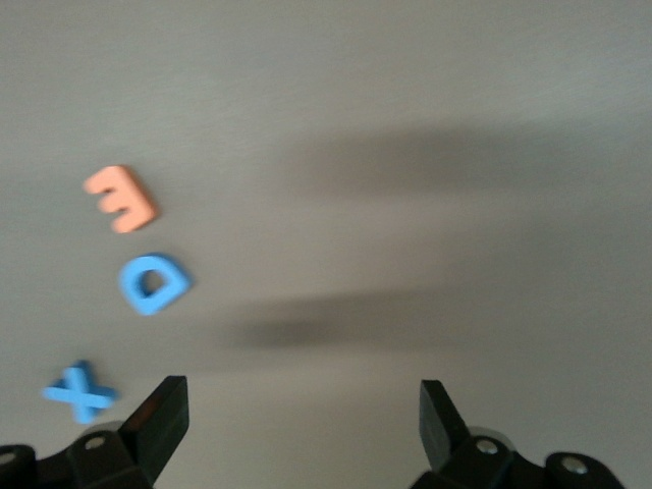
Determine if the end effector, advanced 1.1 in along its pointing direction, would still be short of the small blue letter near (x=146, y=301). yes
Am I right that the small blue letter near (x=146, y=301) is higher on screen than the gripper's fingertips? Yes.
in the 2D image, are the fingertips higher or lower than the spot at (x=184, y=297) In the 2D image, the fingertips appear lower than the spot at (x=184, y=297).
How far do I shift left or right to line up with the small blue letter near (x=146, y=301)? Approximately 3.5 in to the left.
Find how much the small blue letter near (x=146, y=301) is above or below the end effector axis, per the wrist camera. Estimate: 1.2 in up.
